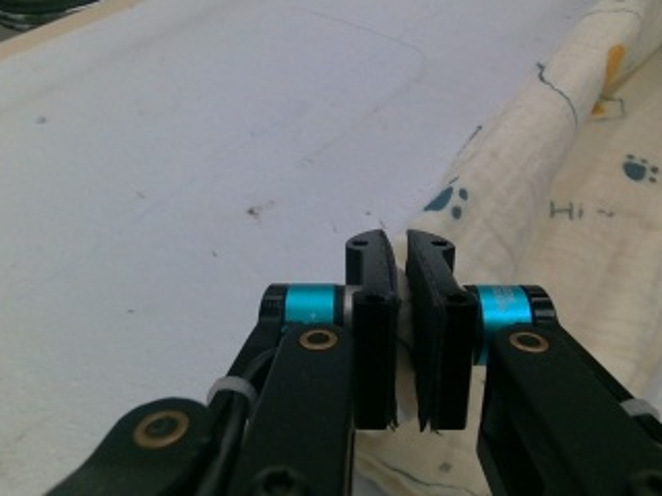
**Question:** Who's farther from the camera here, the point at (305, 120) or the cloth at (578, 213)?
**Answer:** point at (305, 120)

**Question:** Now find how far the cloth at (578, 213) is from the point at (392, 344). I need it in cm. Number only.
**Answer:** 15.3

**Question:** Which would the camera see as farther away: the point at (487, 294) or the point at (5, 106)?
**Answer:** point at (5, 106)

**Question:** The point at (269, 106) is how far from the camera, in cm? Number only.
**Answer:** 26.0

